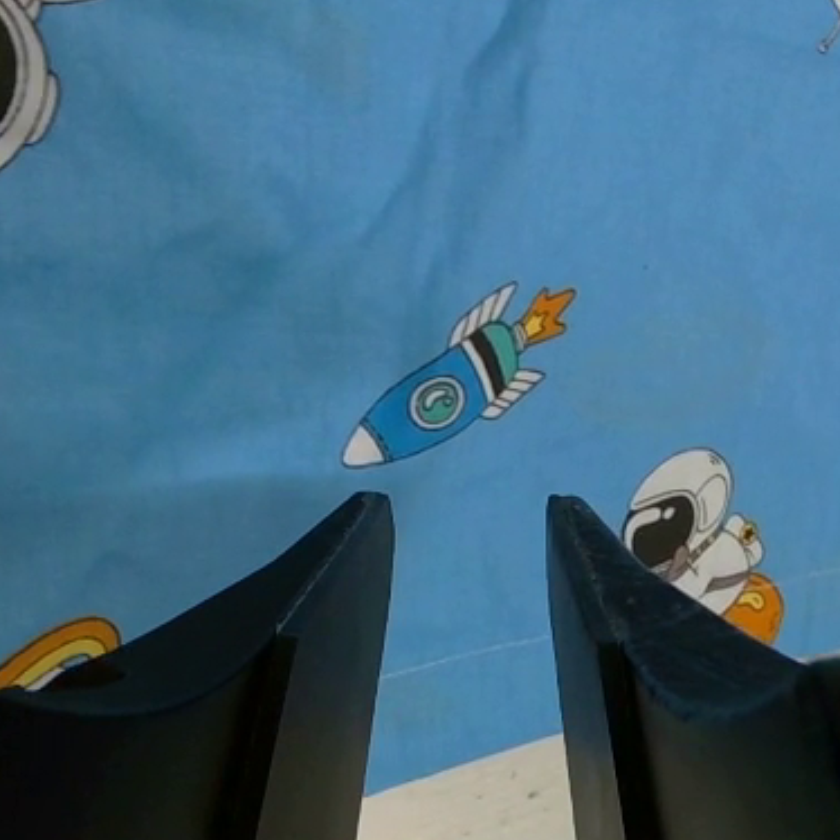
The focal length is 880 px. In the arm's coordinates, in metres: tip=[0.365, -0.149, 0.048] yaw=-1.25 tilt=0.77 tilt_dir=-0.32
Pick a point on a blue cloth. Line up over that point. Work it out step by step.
Blue cloth: at (364, 97)
Where the gripper would land: (382, 451)
Gap right in the image ≈ -0.002 m
Gap up in the image ≈ 0.068 m
Image right, in the arm's axes = (cos(yaw), sin(yaw)) = (cos(-1.25), sin(-1.25)) = (0.315, -0.949)
Image up, in the arm's axes = (-sin(yaw), cos(yaw)) = (0.949, 0.315)
Move = gap right × image right + gap up × image up = -0.002 × (0.315, -0.949) + 0.068 × (0.949, 0.315) = (0.064, 0.023) m
Goal = tip + move = (0.365, -0.149) + (0.064, 0.023) = (0.429, -0.126) m
Length of the move = √(0.064² + 0.023²) = 0.068 m
Lined up before moving (within 0.02 m)? 0.068 ≥ 0.02, so no
